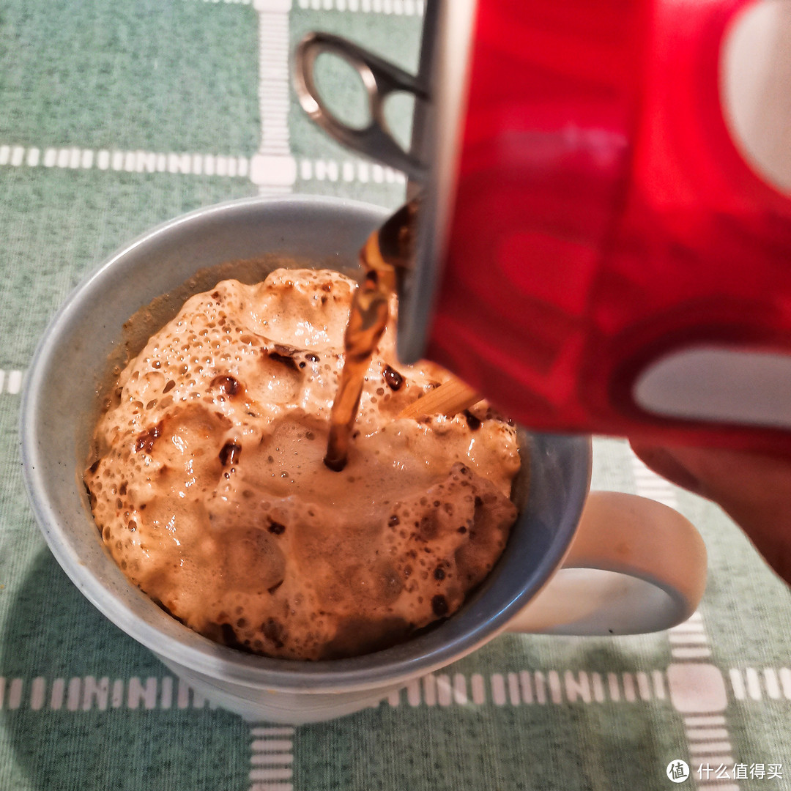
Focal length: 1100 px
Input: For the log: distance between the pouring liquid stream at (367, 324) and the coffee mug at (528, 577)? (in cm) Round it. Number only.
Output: 5
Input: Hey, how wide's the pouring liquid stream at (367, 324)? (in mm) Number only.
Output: 5
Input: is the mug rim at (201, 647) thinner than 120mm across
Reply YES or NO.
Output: YES
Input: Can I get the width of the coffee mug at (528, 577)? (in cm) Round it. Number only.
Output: 11
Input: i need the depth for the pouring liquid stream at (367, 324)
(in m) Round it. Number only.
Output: 0.16
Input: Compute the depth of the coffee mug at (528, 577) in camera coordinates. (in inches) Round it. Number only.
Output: 7
